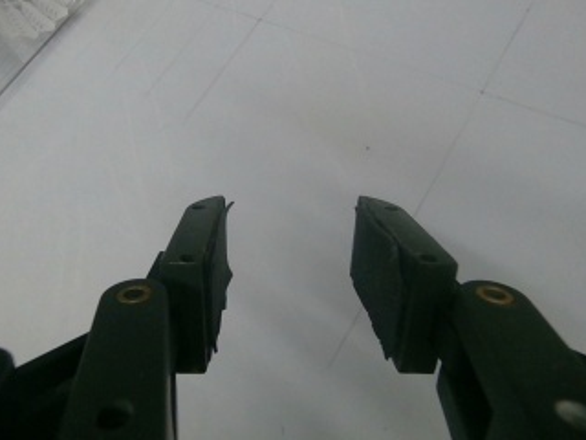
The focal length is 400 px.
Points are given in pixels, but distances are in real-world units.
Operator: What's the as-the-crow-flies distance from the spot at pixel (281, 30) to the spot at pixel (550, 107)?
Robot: 133 mm
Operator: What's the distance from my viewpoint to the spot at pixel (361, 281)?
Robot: 101 mm
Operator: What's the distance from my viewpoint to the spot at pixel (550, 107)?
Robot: 179 mm
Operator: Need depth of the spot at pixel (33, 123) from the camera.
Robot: 214 mm
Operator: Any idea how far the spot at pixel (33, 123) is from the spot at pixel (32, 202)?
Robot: 51 mm
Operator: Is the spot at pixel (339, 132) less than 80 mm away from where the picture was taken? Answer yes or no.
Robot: no
